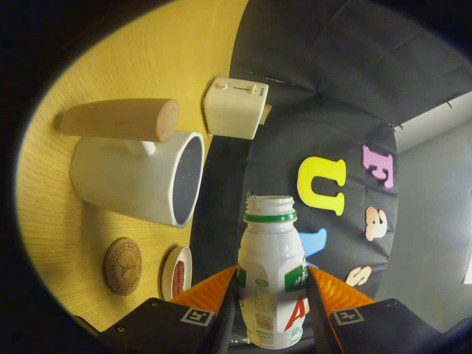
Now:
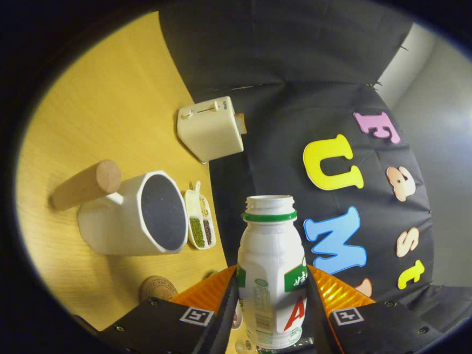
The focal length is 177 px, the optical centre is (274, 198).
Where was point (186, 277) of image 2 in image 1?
[153, 245]
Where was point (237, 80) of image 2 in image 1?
[275, 71]
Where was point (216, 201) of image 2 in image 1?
[204, 176]
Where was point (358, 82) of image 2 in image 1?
[383, 119]
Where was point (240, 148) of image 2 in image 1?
[251, 136]
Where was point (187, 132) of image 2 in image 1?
[213, 101]
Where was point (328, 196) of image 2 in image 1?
[307, 211]
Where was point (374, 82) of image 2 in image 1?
[397, 124]
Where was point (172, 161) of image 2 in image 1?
[186, 125]
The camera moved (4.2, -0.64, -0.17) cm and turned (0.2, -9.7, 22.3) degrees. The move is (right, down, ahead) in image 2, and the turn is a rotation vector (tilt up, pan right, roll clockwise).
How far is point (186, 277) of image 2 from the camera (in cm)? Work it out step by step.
Same point in image 1: (153, 245)
Lens distortion: too large to triangulate
Estimated depth ≈ 24.4 cm
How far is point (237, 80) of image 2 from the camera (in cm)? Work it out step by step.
Same point in image 1: (275, 71)
Lens distortion: too large to triangulate
Estimated depth ≈ 60.4 cm
